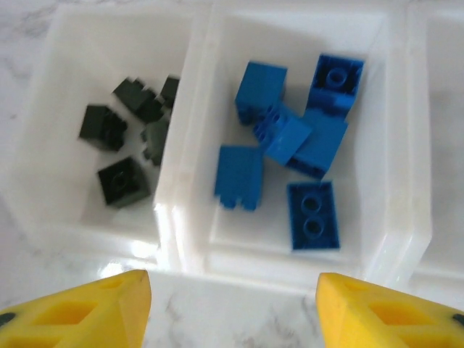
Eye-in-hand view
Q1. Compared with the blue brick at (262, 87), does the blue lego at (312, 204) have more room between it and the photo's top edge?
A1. yes

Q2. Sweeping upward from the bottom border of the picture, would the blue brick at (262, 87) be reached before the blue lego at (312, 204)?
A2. no

